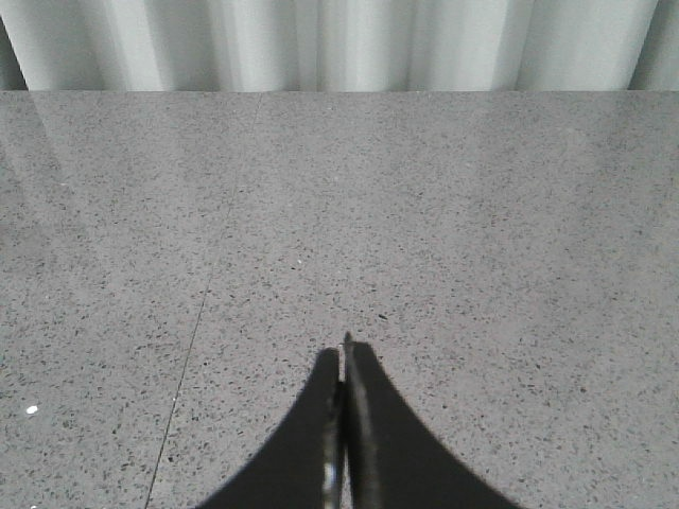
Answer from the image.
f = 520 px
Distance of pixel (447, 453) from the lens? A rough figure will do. 7 cm.
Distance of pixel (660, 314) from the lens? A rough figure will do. 35 cm.
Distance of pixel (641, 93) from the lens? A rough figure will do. 63 cm.
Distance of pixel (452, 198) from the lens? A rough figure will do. 46 cm.
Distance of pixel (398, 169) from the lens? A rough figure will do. 50 cm.
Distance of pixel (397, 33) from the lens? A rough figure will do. 60 cm.
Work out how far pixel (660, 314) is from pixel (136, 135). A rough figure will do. 49 cm.
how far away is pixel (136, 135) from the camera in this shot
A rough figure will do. 54 cm.
